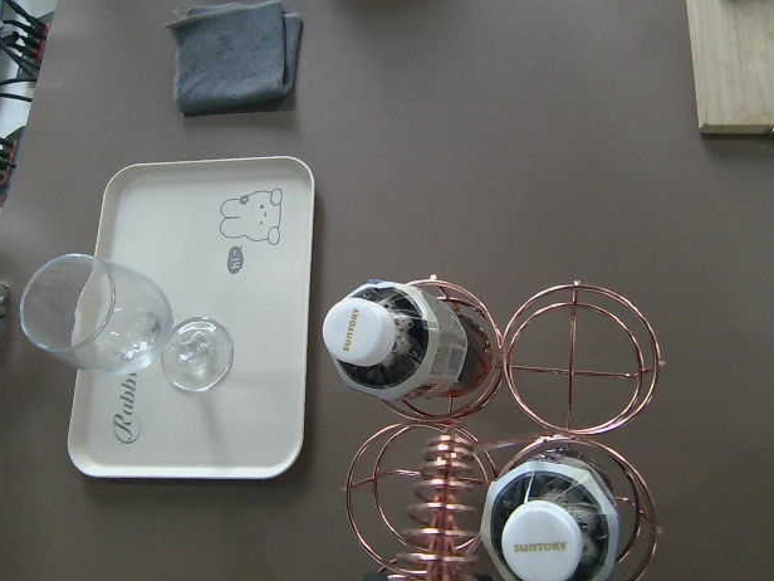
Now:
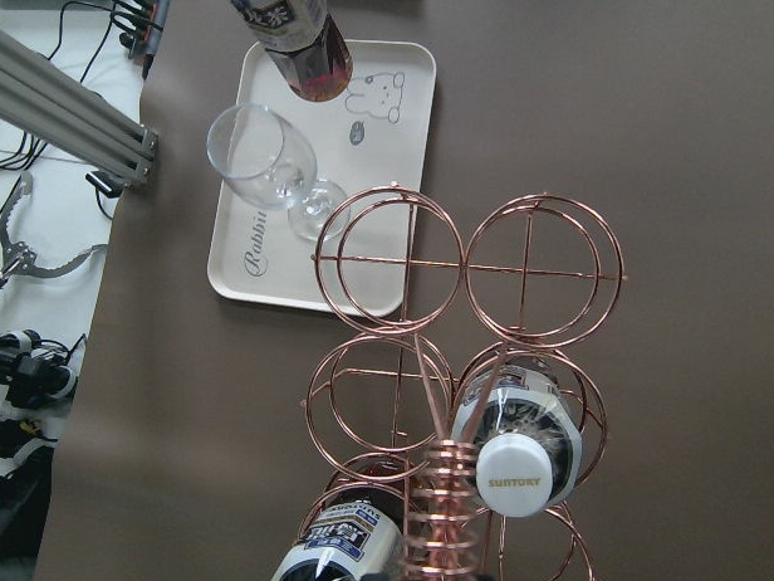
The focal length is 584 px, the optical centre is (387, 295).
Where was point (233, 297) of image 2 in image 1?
[99, 474]
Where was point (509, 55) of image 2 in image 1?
[393, 159]
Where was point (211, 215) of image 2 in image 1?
[72, 374]
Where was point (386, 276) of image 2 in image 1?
[282, 422]
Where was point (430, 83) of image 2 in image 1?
[310, 196]
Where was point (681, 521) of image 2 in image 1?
out of view
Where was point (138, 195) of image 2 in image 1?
out of view
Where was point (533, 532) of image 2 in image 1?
out of view
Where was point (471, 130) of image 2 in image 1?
[362, 242]
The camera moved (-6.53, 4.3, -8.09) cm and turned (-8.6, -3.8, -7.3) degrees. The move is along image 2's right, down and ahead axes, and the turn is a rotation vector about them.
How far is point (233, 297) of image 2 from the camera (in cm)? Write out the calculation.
Match in image 1: (99, 474)
Lens distortion: small
Without the rotation = (99, 474) rotated by (8.6, 3.8, 7.3) degrees = (139, 345)
Shift in x = 139 − 233 = -94 px
Pixels from centre = 139 − 387 = -248 px
Depth = (focal length × move right − pixels from centre × move ahead) ÷ shift = (584 × (-6.53) − (-248) × (-8.09)) ÷ (-94) = (-3813.52 − 2006.32) ÷ (-94) = -5819.84 ÷ (-94) = 61.9 cm
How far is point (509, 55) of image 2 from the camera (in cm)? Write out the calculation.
Match in image 1: (393, 159)
Lens distortion: small
Without the rotation = (393, 159) rotated by (8.6, 3.8, 7.3) degrees = (457, 66)
Shift in x = 457 − 509 = -52 px
Pixels from centre = 457 − 387 = 70 px
Depth = (focal length × move right − pixels from centre × move ahead) ÷ shift = (584 × (-6.53) − 70 × (-8.09)) ÷ (-52) = (-3813.52 − (-566.3)) ÷ (-52) = -3247.22 ÷ (-52) = 62.4 cm
